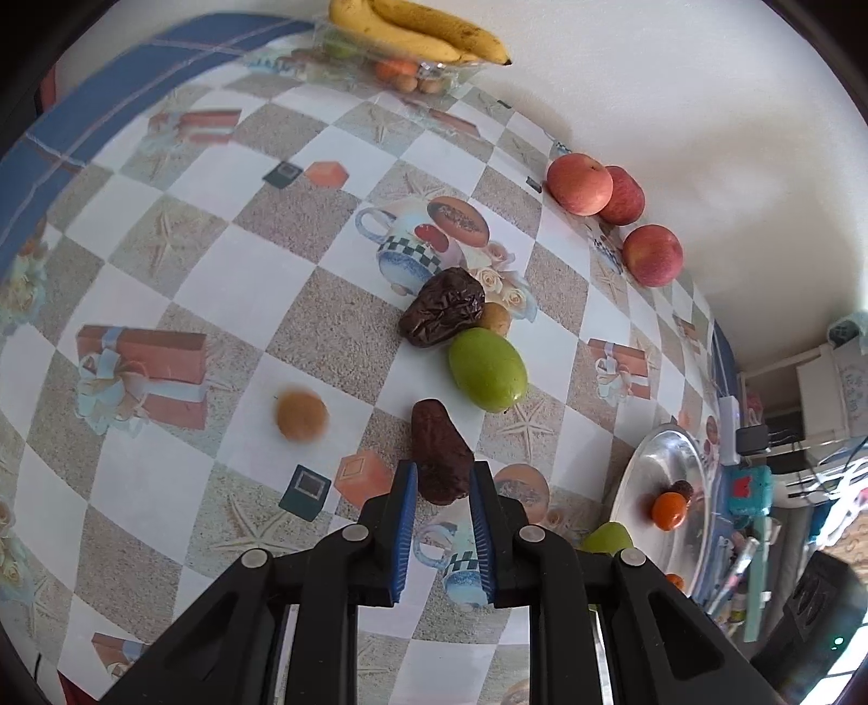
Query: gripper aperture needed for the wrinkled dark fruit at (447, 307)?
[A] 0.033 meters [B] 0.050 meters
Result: [A] 0.033 meters
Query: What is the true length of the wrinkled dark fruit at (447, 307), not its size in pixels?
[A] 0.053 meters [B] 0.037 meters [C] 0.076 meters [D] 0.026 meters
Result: [A] 0.053 meters
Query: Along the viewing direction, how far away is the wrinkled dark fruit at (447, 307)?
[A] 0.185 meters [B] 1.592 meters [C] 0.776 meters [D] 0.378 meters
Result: [A] 0.185 meters
